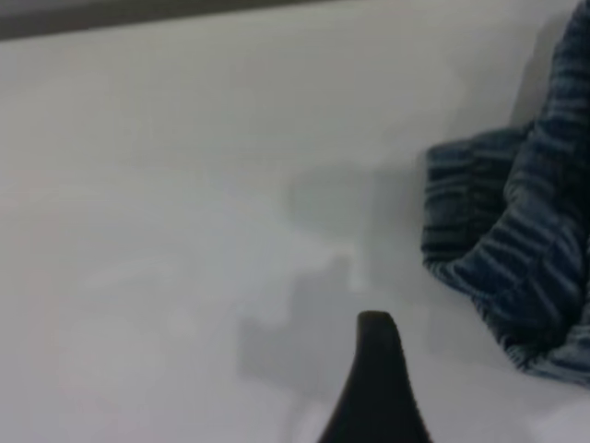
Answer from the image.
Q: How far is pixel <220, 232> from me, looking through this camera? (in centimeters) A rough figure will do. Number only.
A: 25
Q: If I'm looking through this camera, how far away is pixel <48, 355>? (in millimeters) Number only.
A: 256
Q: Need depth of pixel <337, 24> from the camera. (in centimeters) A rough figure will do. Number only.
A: 25
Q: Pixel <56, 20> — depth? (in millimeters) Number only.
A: 273
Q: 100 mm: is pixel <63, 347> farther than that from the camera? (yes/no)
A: yes
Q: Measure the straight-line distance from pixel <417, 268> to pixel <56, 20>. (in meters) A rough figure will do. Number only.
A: 0.21
